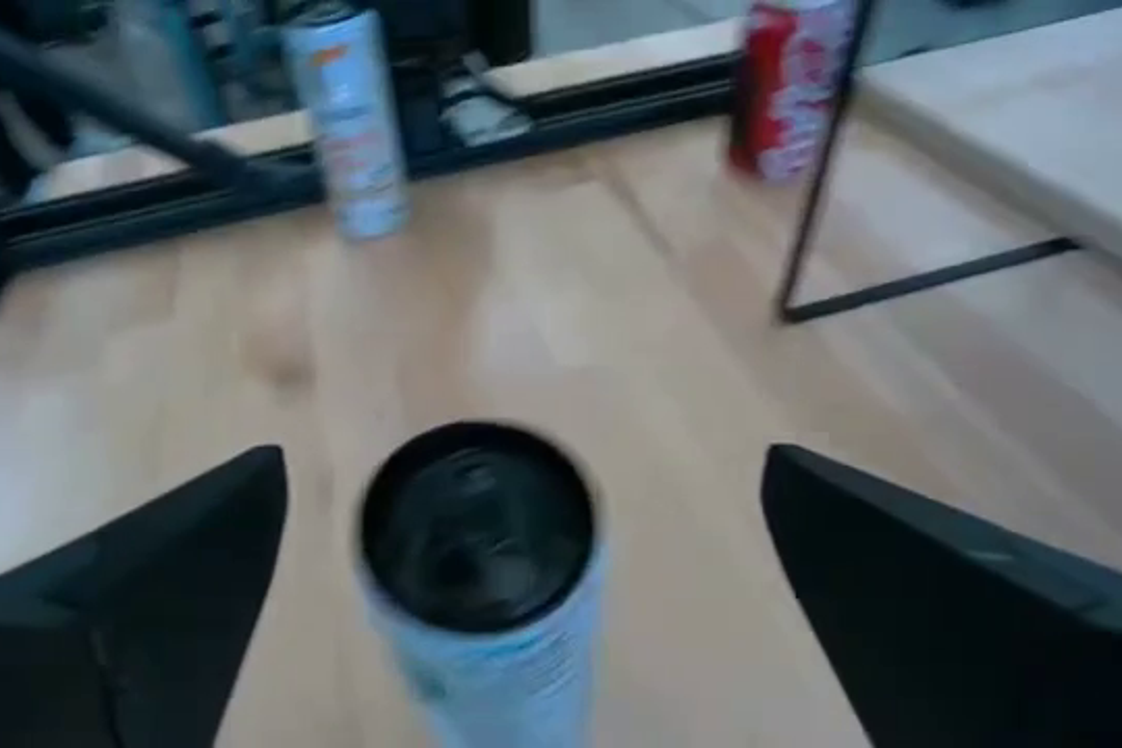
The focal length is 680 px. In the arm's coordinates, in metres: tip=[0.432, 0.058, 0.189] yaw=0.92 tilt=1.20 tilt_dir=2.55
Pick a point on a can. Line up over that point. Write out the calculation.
Can: at (478, 535)
Going straight down, the gripper lands at: (548, 632)
Gap right in the image ≈ -0.013 m
Gap up in the image ≈ 0.023 m
Image right, in the arm's axes = (cos(yaw), sin(yaw)) = (cos(0.92), sin(0.92)) = (0.606, 0.796)
Image up, in the arm's axes = (-sin(yaw), cos(yaw)) = (-0.796, 0.606)
Move = gap right × image right + gap up × image up = -0.013 × (0.606, 0.796) + 0.023 × (-0.796, 0.606) = (-0.026, 0.004) m
Goal = tip + move = (0.432, 0.058) + (-0.026, 0.004) = (0.406, 0.062) m
Distance to move = √((-0.026)² + 0.004²) = 0.026 m
Lined up before moving (within 0.02 m)? 0.026 ≥ 0.02, so no
